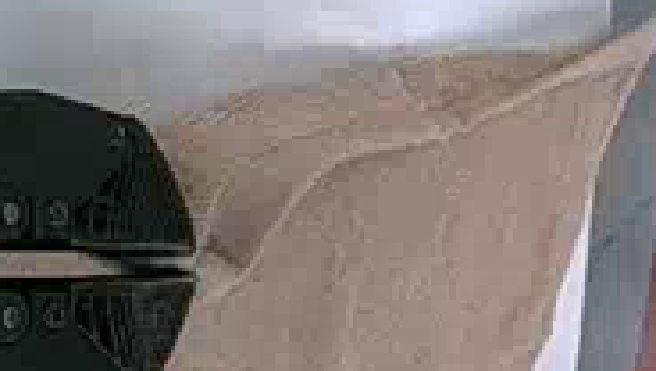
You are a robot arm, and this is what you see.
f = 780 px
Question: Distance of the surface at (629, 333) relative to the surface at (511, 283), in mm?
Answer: 2331 mm.

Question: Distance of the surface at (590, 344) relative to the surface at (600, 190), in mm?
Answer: 595 mm.

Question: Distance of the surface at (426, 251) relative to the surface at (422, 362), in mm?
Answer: 70 mm.

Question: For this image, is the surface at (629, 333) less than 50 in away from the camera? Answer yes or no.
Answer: No.

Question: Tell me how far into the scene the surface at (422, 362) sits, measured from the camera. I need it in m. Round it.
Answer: 0.42 m.

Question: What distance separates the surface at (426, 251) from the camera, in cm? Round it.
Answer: 39 cm.

